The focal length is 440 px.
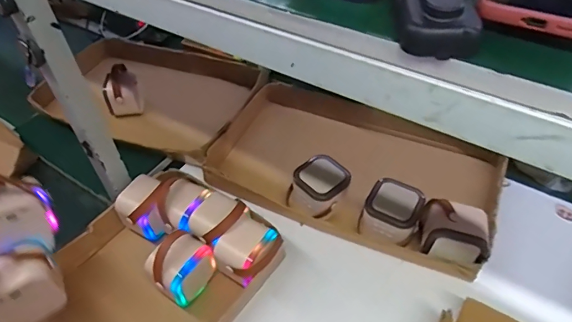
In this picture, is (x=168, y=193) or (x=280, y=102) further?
(x=280, y=102)

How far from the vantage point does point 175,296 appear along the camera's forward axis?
2.121 feet

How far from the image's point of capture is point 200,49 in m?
1.091

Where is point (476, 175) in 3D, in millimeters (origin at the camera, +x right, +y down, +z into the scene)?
(365, 27, 862)

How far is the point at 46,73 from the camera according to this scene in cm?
61.5

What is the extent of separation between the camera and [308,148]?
3.210 feet

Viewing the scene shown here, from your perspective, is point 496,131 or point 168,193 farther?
point 168,193

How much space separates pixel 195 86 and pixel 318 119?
311mm

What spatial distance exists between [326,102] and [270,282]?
43.6 centimetres

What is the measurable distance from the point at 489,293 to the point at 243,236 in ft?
1.267

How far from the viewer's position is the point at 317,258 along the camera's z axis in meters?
0.749

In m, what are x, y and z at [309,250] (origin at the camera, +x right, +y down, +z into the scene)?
(0.040, 0.154, 0.760)

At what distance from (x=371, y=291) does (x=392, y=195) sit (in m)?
0.161

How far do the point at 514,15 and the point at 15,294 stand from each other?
0.604m

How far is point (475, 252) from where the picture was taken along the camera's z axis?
67.6cm

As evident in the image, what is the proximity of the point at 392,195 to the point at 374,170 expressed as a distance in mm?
225

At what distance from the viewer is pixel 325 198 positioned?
0.761 meters

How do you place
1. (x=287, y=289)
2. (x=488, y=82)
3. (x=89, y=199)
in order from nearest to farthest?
(x=488, y=82)
(x=287, y=289)
(x=89, y=199)

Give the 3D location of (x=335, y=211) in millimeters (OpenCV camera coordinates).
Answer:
(89, 93, 807)

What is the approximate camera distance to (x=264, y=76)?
3.316ft

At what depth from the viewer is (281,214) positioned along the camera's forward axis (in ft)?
2.625

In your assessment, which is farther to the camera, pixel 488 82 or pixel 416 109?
pixel 416 109

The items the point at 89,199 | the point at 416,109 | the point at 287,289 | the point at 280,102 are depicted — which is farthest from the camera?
the point at 280,102
